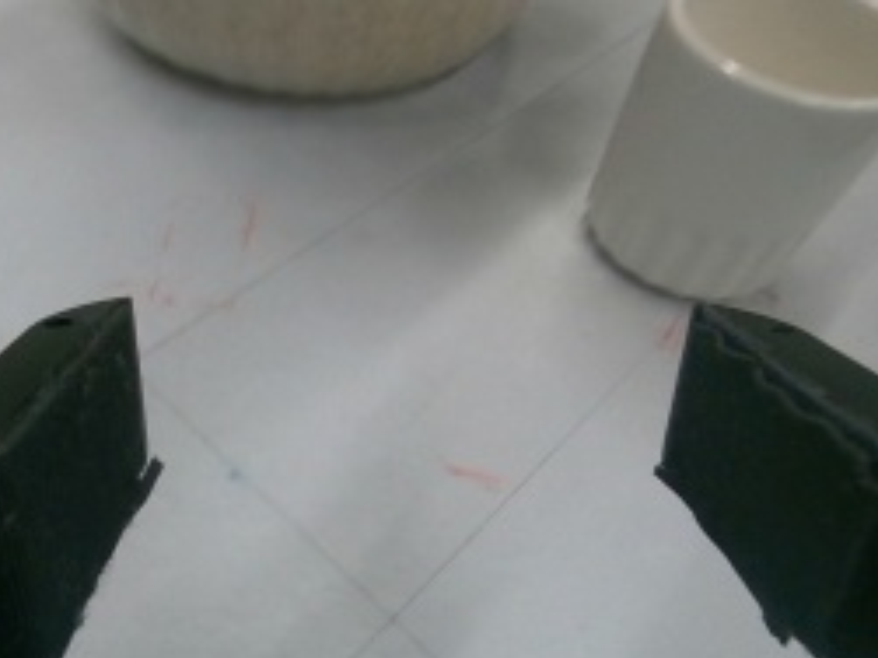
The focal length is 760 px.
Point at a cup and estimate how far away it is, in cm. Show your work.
Pixel: (750, 134)
Opposite edges: (643, 50), (834, 203)
Size in the image = sqrt((834 - 643)^2 + (203 - 50)^2) = 245 px
Physical size: about 6.2 cm
Distance = focal length * physical size / size in the image = 760 * 6.2 / 245 = 19.2 cm
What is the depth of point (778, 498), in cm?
8.8
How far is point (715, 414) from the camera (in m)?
0.10
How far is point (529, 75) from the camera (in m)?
0.28
